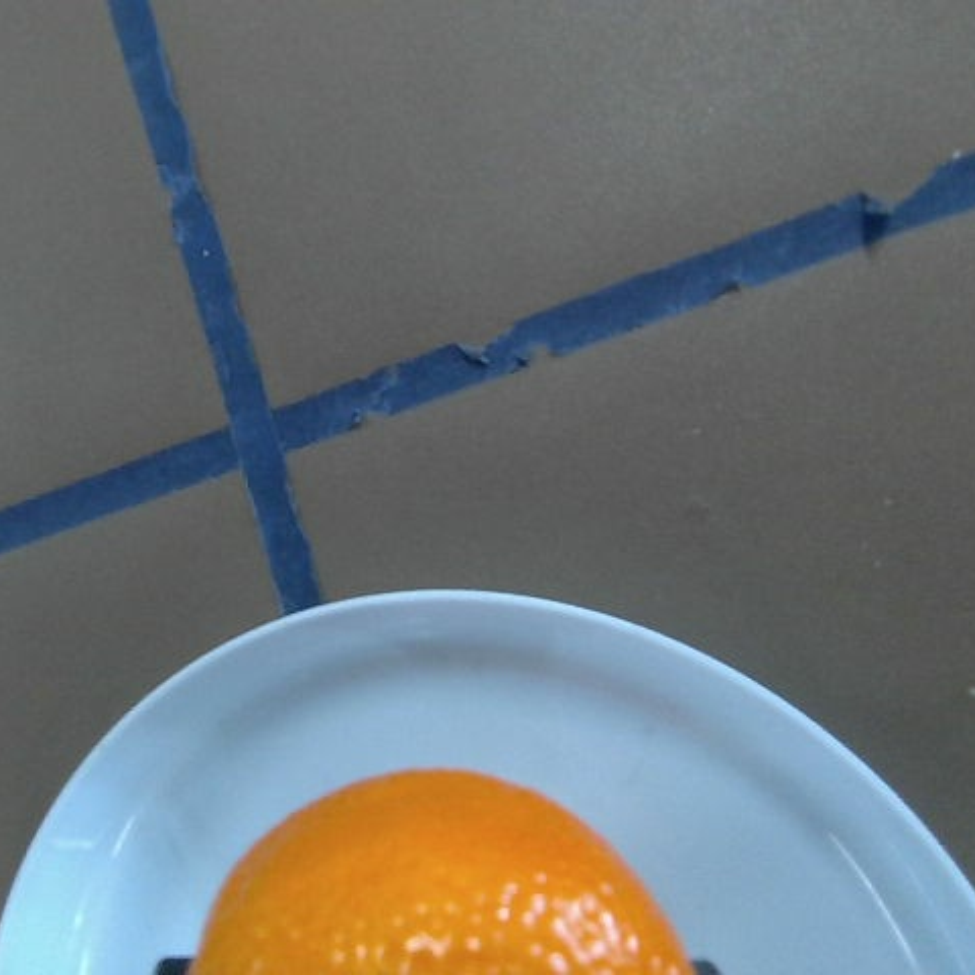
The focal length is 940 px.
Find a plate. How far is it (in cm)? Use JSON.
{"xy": [787, 862], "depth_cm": 16.2}
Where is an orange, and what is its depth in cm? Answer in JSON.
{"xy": [439, 872], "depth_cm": 12.8}
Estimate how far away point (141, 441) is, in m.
0.210
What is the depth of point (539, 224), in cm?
19.0
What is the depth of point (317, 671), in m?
0.182
